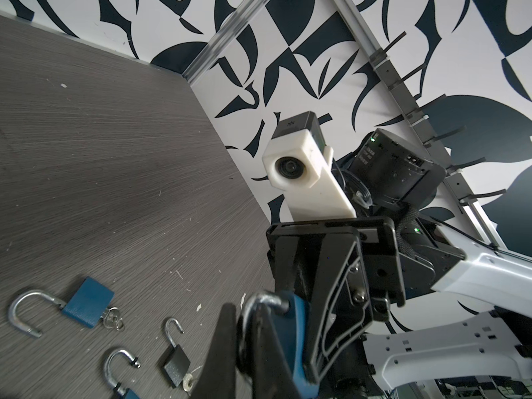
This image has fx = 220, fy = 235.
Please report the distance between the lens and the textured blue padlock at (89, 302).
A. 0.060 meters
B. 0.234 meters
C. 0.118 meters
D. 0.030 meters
B

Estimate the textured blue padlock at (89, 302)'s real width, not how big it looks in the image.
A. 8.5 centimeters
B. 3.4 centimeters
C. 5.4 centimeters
B

